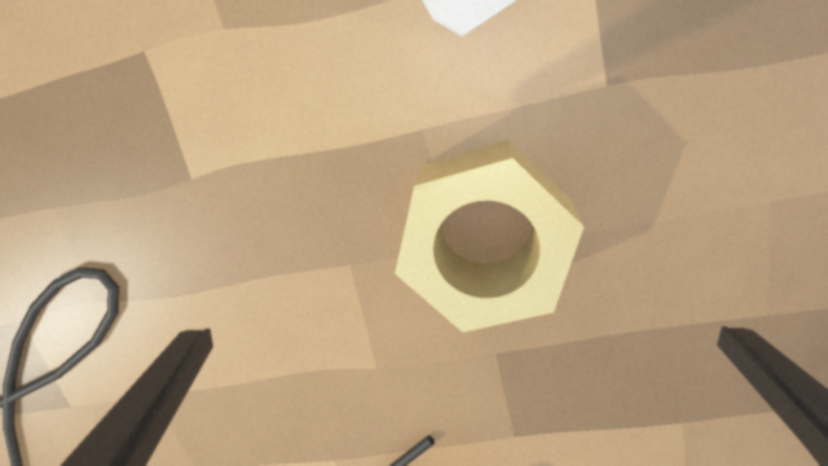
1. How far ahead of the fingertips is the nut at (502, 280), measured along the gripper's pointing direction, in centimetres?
3.2 cm
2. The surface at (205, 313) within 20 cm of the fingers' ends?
Yes
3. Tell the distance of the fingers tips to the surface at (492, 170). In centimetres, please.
3.7 cm
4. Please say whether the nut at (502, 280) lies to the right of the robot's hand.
Yes
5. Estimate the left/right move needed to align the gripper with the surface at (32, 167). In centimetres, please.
Left 11.7 cm
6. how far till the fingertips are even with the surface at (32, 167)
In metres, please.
0.060 m
